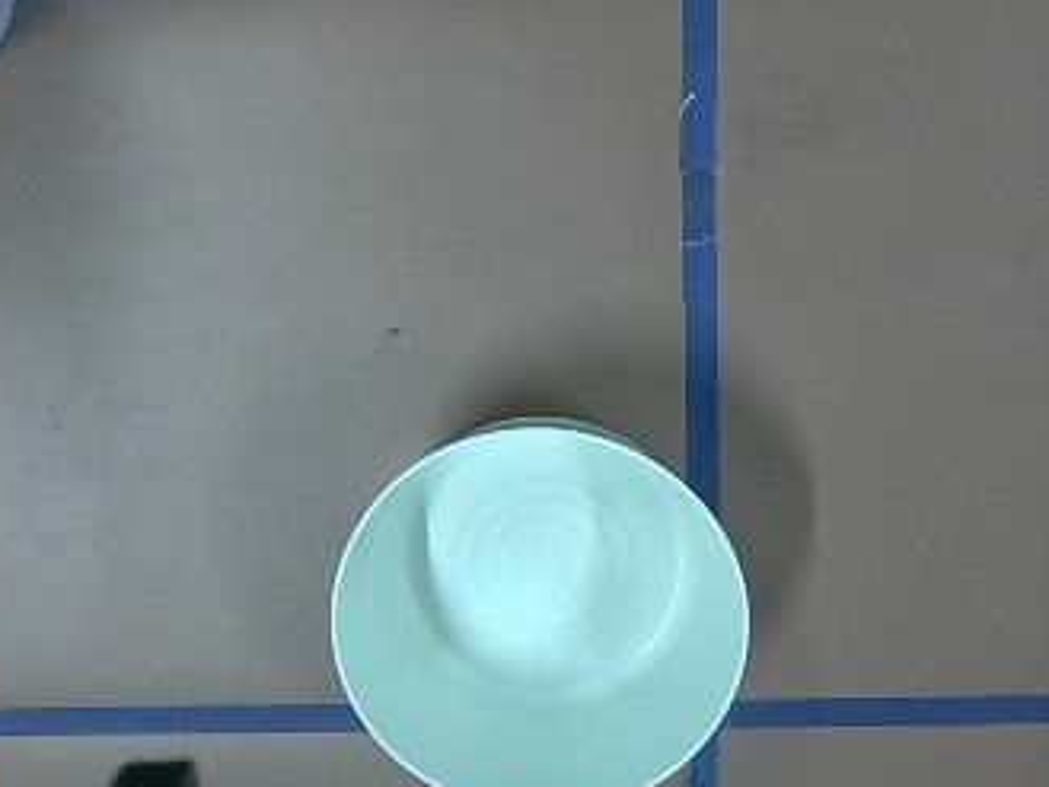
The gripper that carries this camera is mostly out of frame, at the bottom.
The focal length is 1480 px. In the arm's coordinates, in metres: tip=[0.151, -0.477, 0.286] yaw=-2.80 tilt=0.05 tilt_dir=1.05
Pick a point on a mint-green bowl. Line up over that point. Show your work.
Mint-green bowl: pixel (543, 626)
Where the gripper would land: (615, 305)
Gap right in the picture ≈ -0.024 m
Gap up in the picture ≈ -0.103 m
Picture right, in the arm's axes = (cos(yaw), sin(yaw)) = (cos(-2.80), sin(-2.80)) = (-0.942, -0.335)
Picture up, in the arm's axes = (-sin(yaw), cos(yaw)) = (0.335, -0.942)
Move = gap right × picture right + gap up × picture up = -0.024 × (-0.942, -0.335) + (-0.103) × (0.335, -0.942) = (-0.012, 0.105) m
Target = tip + move = (0.151, -0.477) + (-0.012, 0.105) = (0.139, -0.372) m
Distance to move = √((-0.012)² + 0.105²) = 0.106 m
Already lined up (within 0.02 m)? 0.106 ≥ 0.02, so no
